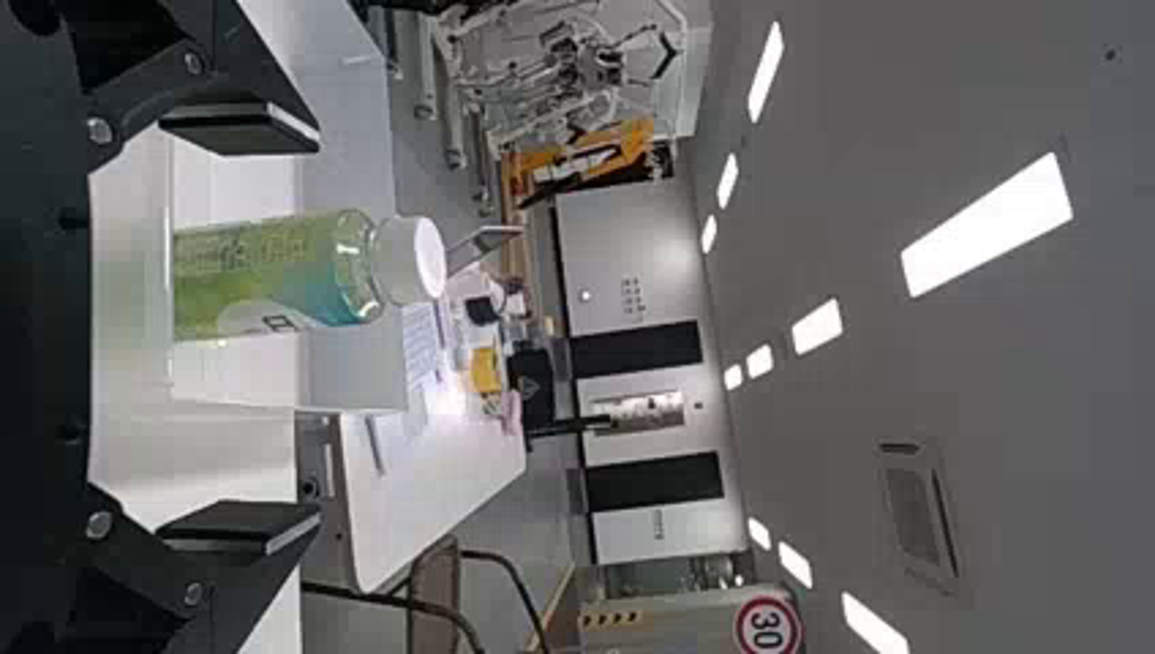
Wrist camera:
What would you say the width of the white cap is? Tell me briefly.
Somewhere near 1.4 inches.
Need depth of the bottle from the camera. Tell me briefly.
Maybe 10.4 inches.
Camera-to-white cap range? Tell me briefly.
11.0 inches or so.
